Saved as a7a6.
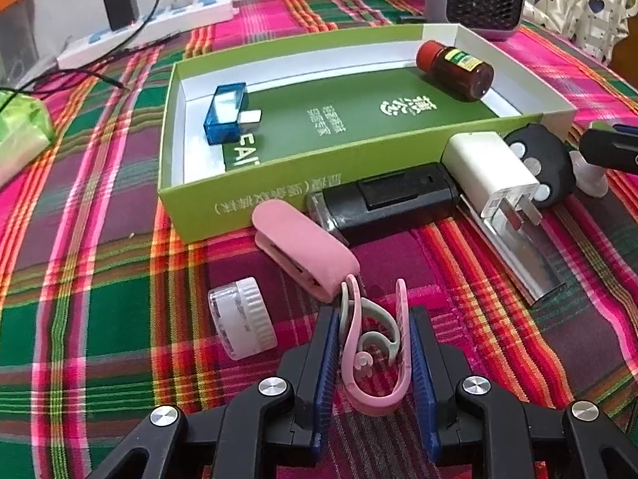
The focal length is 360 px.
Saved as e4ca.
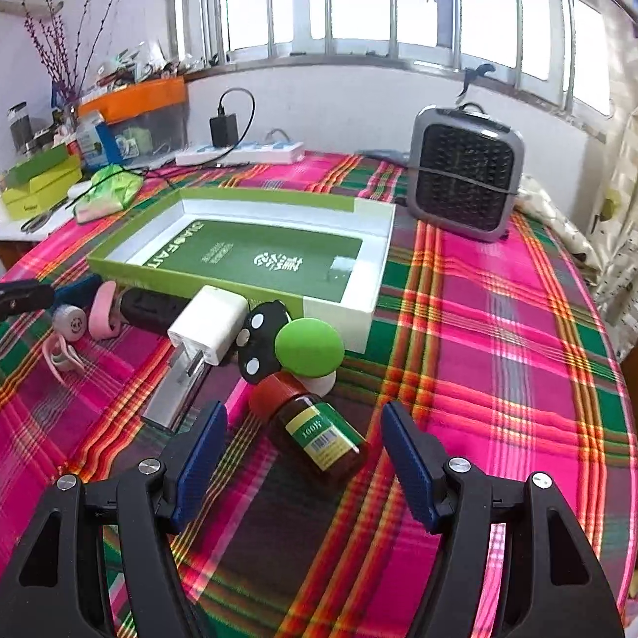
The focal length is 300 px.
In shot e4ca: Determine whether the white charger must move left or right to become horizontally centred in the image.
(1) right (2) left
(1)

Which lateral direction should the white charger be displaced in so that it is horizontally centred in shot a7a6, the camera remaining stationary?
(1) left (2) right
(1)

